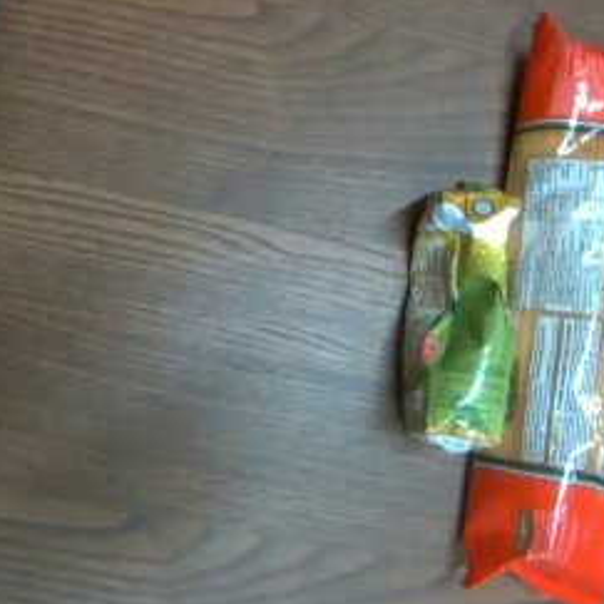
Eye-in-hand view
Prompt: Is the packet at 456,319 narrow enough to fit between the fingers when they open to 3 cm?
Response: no

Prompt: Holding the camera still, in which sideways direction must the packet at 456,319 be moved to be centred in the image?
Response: left

